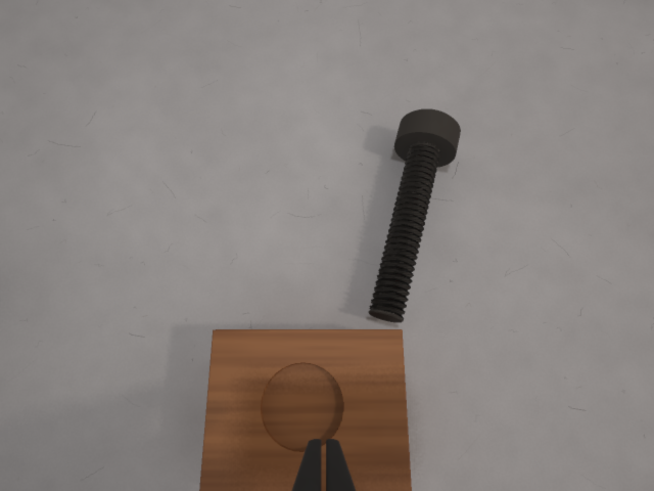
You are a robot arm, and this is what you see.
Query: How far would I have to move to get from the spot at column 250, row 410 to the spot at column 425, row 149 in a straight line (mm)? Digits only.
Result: 138
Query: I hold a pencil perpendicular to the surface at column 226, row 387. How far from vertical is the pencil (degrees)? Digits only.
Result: 0
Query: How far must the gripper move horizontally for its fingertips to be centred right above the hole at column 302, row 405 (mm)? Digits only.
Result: 11
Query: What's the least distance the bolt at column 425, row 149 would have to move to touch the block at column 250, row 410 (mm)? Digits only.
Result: 6
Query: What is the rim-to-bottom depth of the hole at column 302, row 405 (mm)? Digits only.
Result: 4
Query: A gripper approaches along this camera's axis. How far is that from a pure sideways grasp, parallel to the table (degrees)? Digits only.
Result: 71
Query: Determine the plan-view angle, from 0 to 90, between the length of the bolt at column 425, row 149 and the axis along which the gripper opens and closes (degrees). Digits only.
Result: 74
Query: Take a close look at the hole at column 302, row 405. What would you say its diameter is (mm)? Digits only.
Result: 30
